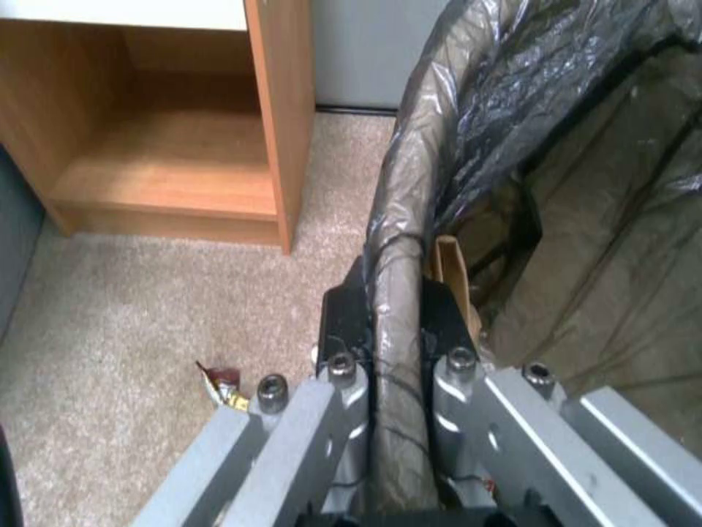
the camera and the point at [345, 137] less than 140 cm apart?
Yes

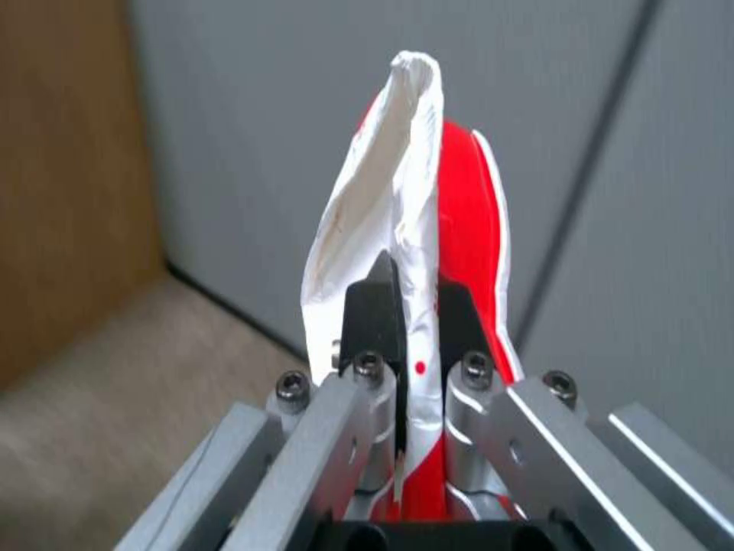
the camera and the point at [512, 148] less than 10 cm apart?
No

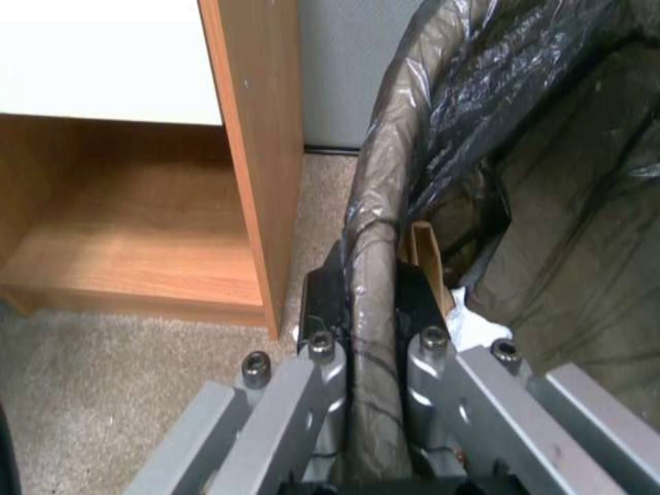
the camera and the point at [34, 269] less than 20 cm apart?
No

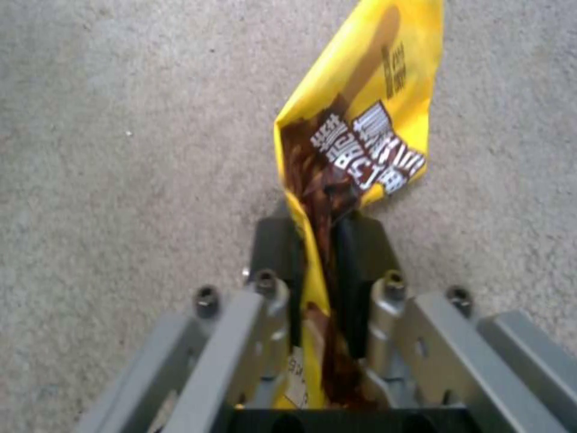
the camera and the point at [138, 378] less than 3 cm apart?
No

